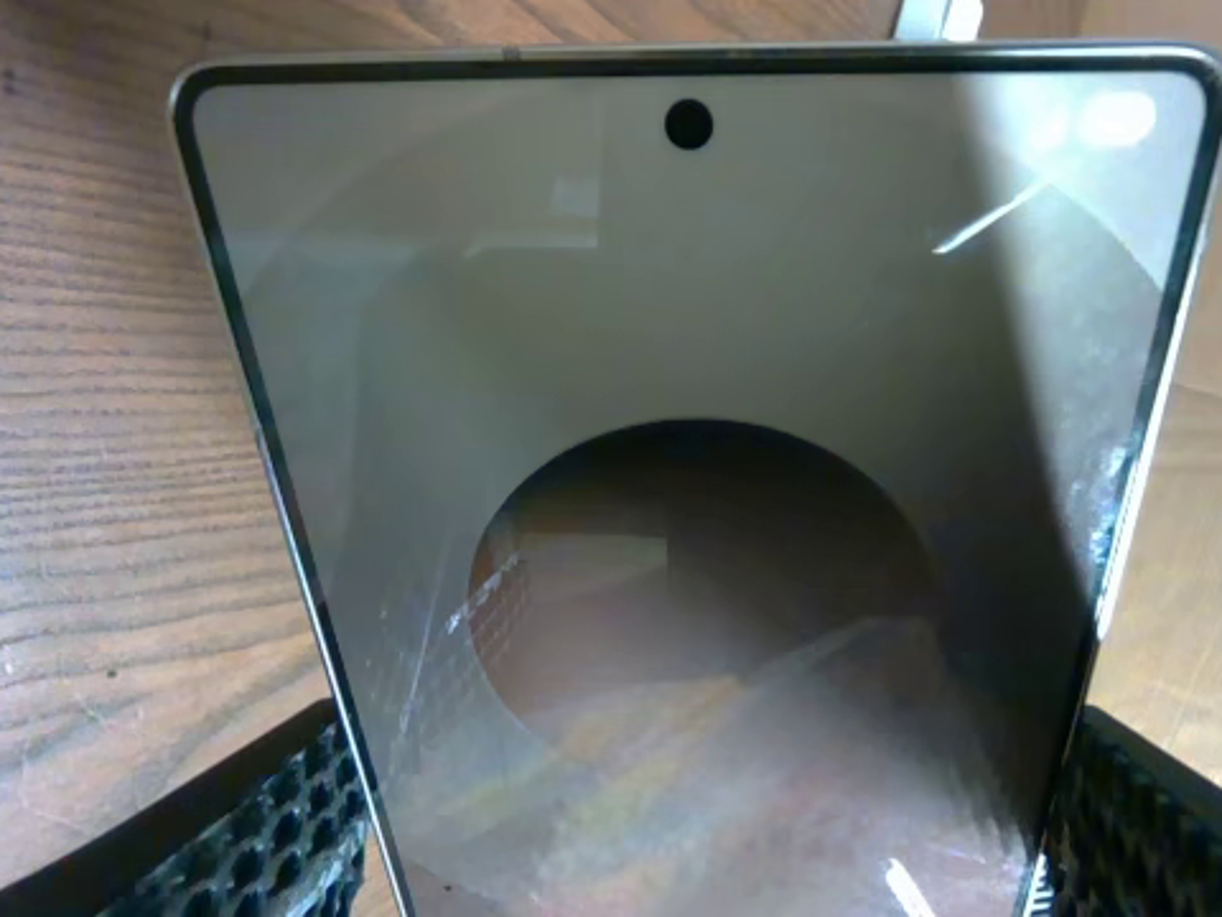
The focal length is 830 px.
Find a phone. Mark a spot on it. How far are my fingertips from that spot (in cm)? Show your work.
Where the fingertips would meet: pixel (703, 752), depth ≈ 9.5 cm
Phone: pixel (709, 317), depth ≈ 7.0 cm
Forward = object depth - fingertip depth = 7.0 - 9.5 = -2.5 cm
Right of the fingertips ≈ 0.1 cm
Down from the fingertips ≈ -4.6 cm
Total distance = √(forward² + right² + down²) = √((-2.5)² + 0.1² + (-4.6)²) = 5.2 cm
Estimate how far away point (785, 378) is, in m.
0.072
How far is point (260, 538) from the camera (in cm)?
22.9
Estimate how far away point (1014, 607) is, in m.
0.081
